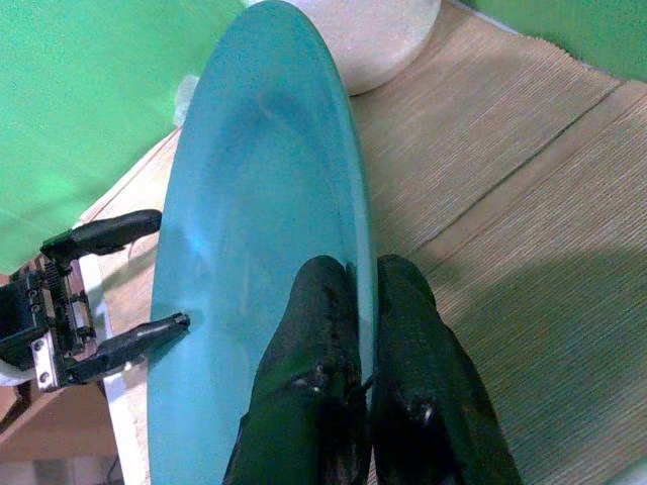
Query: Can you tell how far pixel (379, 316) is from the camera?
[A] 4.0 centimeters
[B] 7.1 centimeters
Result: [B] 7.1 centimeters
Query: camera to pixel (58, 289) distance pls
[A] 51.3 centimeters
[B] 25.3 centimeters
[C] 12.5 centimeters
Result: [B] 25.3 centimeters
Query: the depth at pixel (638, 197)?
[A] 34.7 centimeters
[B] 146.6 centimeters
[C] 16.9 centimeters
[D] 71.4 centimeters
Result: [C] 16.9 centimeters
Query: Which one's further back, pixel (216, 372) or pixel (632, 201)?
[A] pixel (216, 372)
[B] pixel (632, 201)
Result: [A] pixel (216, 372)
Query: Work out how far pixel (469, 286) is from the camera's viewpoint.
[A] 33.0 centimeters
[B] 10.6 centimeters
[C] 18.7 centimeters
[D] 6.0 centimeters
Result: [C] 18.7 centimeters
